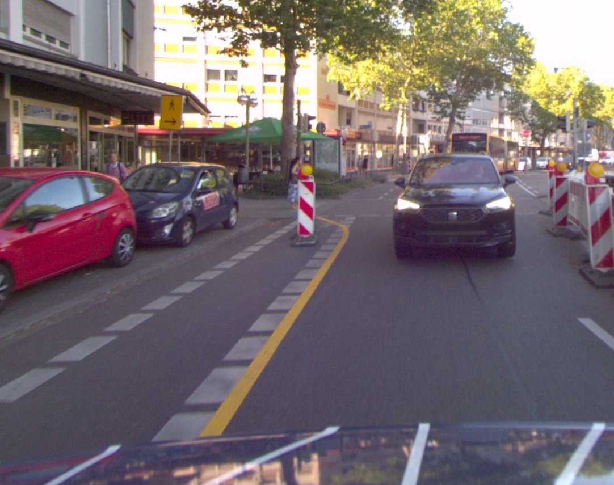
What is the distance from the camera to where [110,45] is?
1794 centimetres

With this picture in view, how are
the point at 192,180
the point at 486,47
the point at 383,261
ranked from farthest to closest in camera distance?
the point at 486,47 > the point at 192,180 > the point at 383,261

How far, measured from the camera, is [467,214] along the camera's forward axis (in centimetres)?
720

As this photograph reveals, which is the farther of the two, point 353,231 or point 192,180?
point 353,231

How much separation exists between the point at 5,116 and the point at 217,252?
7.41 metres

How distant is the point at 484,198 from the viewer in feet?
24.5

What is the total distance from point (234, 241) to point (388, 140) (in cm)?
4343

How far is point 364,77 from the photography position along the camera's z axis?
3567 centimetres

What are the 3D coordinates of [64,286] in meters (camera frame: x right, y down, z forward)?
(-3.03, 0.51, 7.95)

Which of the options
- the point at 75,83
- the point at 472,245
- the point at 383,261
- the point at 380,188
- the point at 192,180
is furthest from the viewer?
the point at 380,188

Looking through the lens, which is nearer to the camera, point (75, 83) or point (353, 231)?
point (353, 231)

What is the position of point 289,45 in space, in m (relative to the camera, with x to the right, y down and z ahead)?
(-0.50, -7.17, 18.71)

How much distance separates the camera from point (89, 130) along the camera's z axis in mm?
18840

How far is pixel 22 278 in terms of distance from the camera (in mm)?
6452

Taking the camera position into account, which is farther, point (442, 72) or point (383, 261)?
point (442, 72)

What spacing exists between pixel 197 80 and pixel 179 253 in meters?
32.9

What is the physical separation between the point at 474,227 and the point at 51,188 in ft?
17.9

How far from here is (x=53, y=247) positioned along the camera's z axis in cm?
688

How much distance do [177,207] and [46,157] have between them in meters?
10.2

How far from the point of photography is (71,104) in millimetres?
17111

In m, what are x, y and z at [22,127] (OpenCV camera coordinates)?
(-6.86, -3.02, 14.74)

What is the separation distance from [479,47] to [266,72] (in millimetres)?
19061

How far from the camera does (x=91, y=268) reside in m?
7.72
